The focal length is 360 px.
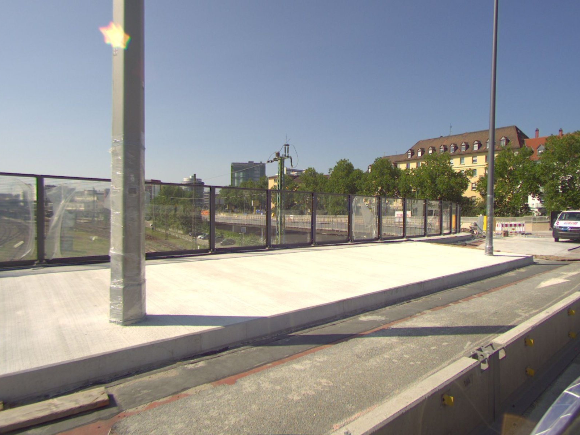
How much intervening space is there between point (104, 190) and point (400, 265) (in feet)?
23.5

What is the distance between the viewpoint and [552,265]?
11.3 meters

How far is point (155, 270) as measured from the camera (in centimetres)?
715

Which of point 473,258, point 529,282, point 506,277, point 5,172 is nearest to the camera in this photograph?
point 5,172

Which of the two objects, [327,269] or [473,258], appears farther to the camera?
[473,258]

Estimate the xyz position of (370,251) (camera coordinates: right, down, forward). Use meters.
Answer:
(2.48, 1.02, 11.15)

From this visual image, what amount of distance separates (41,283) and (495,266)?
10.4 metres

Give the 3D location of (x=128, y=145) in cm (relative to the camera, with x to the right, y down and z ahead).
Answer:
(-190, -81, 421)

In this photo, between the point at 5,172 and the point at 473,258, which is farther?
the point at 473,258

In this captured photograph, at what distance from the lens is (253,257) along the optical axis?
30.3 feet

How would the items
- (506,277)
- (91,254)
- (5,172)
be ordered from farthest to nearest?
(91,254), (506,277), (5,172)

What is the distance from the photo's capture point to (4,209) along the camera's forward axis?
280 inches

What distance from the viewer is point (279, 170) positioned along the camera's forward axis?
86.3ft

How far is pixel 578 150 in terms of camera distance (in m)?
61.8

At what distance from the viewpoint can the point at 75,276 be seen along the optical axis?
6.51 m

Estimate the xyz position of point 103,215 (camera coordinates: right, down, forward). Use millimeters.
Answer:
(-4443, -48, 8503)

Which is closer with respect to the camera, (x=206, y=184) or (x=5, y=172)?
(x=5, y=172)

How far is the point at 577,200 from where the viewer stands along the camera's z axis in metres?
60.6

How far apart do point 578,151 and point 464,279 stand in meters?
71.0

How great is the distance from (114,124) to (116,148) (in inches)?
10.7

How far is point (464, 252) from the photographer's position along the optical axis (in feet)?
38.6

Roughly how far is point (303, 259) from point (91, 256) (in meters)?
79.8

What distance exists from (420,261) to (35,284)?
852cm
